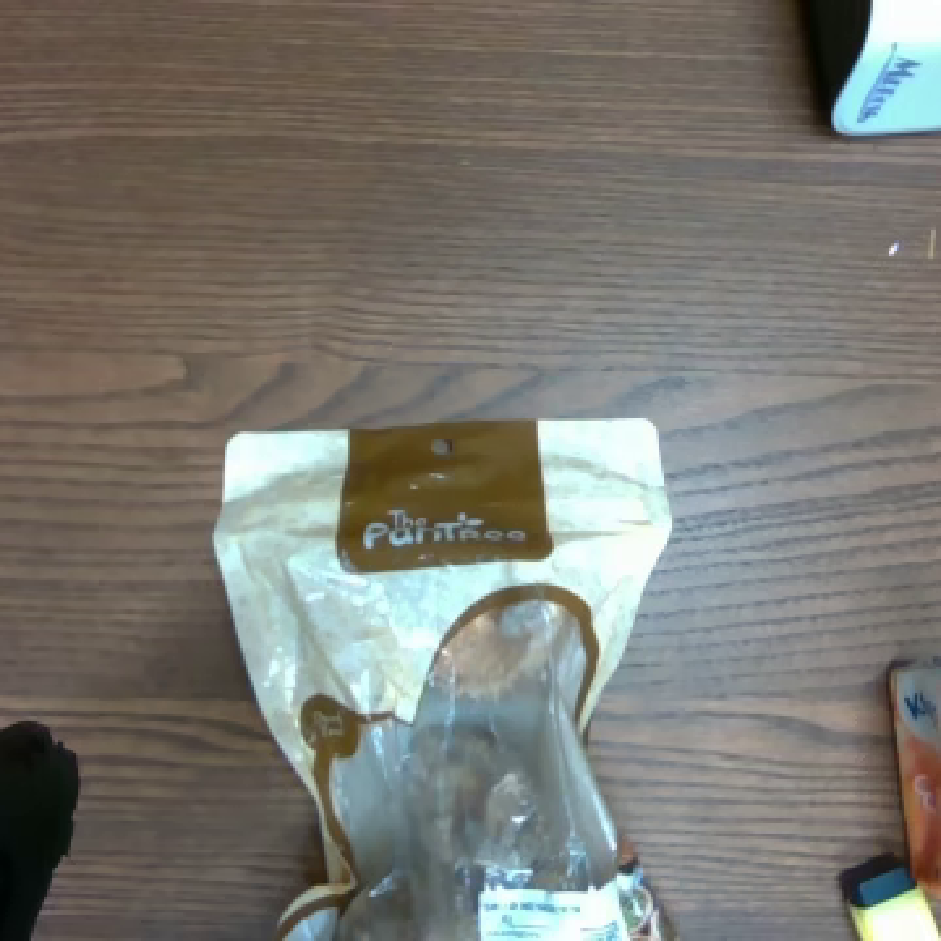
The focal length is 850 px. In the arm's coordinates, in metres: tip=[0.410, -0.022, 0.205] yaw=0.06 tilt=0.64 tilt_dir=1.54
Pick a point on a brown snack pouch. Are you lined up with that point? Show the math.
Brown snack pouch: pixel (440, 550)
Where the gripper would land if lowered straight down: (472, 677)
Gap right in the picture ≈ -0.012 m
Gap up in the picture ≈ 0.040 m
Picture right, in the arm's axes = (cos(yaw), sin(yaw)) = (cos(0.06), sin(0.06)) = (0.998, 0.060)
Picture up, in the arm's axes = (-sin(yaw), cos(yaw)) = (-0.060, 0.998)
Move = gap right × picture right + gap up × picture up = -0.012 × (0.998, 0.060) + 0.040 × (-0.060, 0.998) = (-0.014, 0.039) m
Target = tip + move = (0.410, -0.022) + (-0.014, 0.039) = (0.396, 0.017) m
Distance to move = √((-0.014)² + 0.039²) = 0.041 m
Lined up (within 0.02 m)? 0.041 ≥ 0.02, so no
